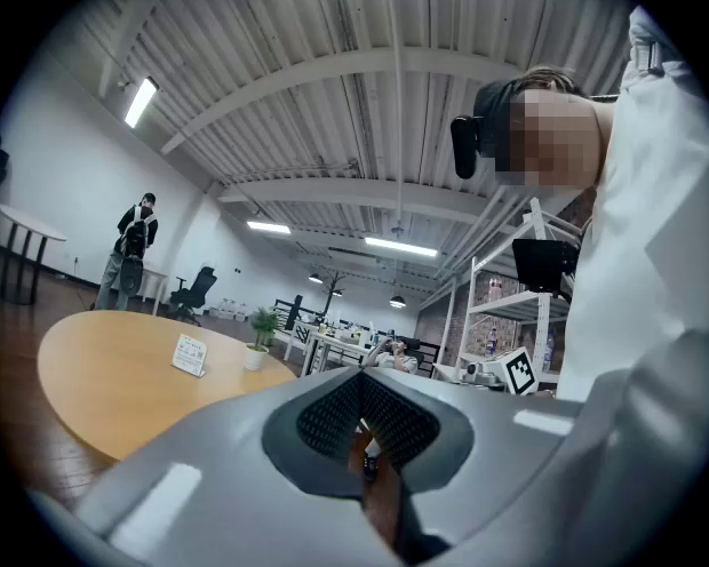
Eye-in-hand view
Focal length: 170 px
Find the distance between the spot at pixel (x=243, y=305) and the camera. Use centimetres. approximately 472.0 cm
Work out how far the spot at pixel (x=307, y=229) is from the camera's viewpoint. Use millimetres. approximately 4427 mm
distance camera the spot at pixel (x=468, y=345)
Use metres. approximately 2.448 m
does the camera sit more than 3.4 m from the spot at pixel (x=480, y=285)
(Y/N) N
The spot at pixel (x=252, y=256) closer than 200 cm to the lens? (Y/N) N
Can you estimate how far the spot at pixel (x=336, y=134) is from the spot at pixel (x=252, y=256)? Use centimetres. approximately 451.5 cm
